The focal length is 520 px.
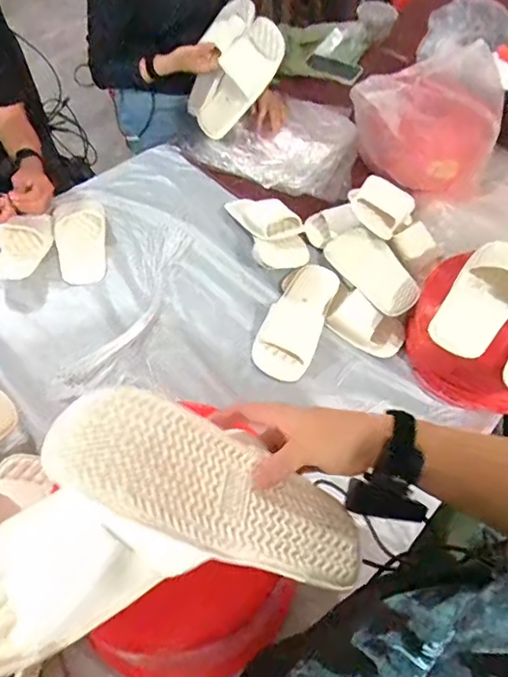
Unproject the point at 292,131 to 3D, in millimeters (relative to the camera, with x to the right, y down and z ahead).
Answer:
(106, -565, 1417)

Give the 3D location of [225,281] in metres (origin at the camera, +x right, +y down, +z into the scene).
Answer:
(-0.058, -0.114, 1.037)

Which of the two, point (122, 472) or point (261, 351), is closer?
point (122, 472)

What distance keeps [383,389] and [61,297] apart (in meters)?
0.629

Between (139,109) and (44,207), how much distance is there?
512 mm

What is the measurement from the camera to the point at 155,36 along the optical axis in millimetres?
1298

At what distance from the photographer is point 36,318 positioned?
0.971 m

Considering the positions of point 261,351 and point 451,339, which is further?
point 261,351

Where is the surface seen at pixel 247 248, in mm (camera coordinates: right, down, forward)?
(-13, -186, 1075)

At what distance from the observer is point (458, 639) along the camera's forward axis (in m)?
0.249

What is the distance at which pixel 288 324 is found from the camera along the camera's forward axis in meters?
0.946

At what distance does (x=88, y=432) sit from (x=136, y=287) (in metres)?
0.683

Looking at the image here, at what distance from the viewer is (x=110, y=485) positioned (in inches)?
13.94

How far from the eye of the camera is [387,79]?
128.7 cm

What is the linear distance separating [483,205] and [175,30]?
33.86 inches

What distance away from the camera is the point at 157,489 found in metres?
0.375

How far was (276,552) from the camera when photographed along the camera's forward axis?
40.8 centimetres

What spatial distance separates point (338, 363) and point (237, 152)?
650mm

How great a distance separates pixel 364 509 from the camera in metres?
0.483

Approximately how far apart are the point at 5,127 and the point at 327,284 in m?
0.942

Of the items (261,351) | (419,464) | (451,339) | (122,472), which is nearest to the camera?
(122,472)

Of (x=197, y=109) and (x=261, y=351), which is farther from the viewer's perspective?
(x=197, y=109)

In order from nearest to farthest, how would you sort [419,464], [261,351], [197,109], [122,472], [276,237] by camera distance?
[122,472], [419,464], [261,351], [276,237], [197,109]
